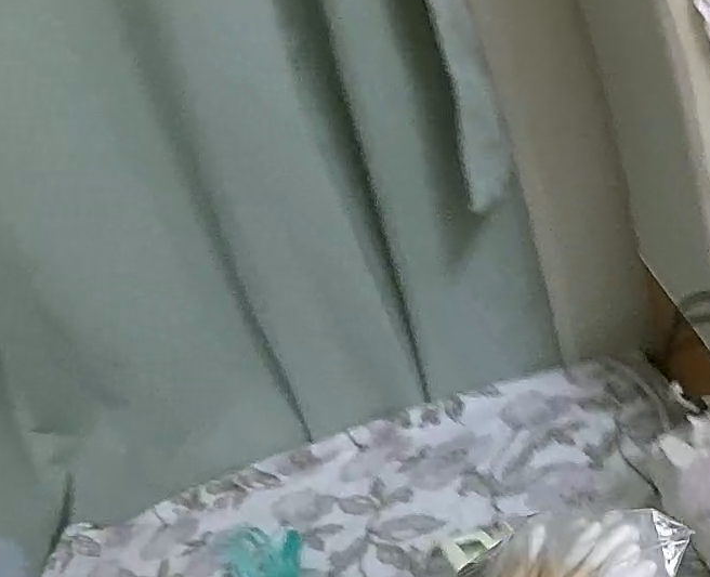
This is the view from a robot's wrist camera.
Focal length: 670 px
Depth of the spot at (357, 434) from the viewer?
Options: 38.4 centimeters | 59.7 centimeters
59.7 centimeters
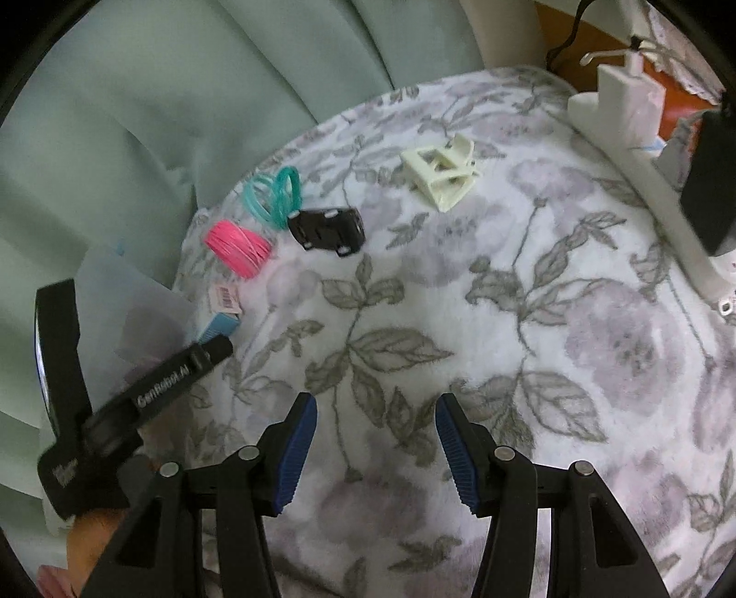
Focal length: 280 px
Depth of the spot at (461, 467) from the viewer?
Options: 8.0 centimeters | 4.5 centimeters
8.0 centimeters
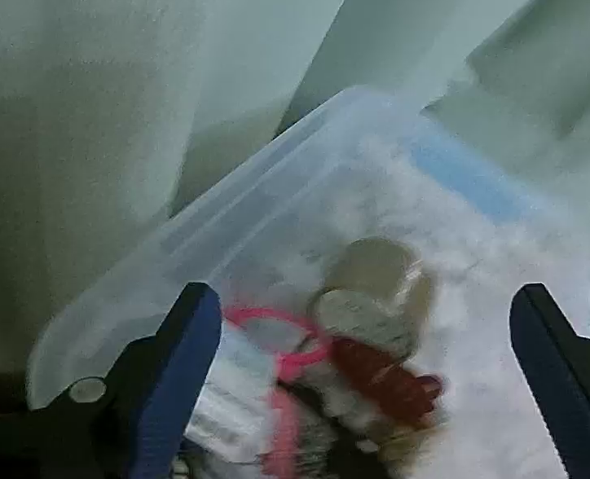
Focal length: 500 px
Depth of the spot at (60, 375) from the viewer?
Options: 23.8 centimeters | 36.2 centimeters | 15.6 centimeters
15.6 centimeters
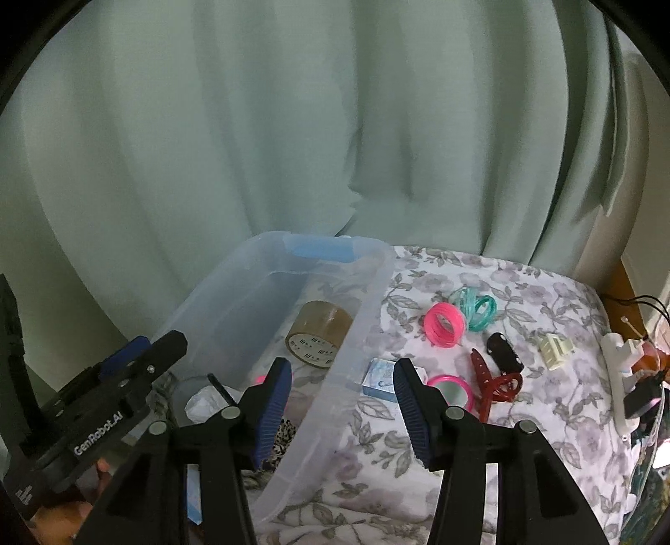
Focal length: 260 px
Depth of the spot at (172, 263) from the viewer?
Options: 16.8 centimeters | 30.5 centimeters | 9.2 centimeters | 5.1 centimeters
30.5 centimeters
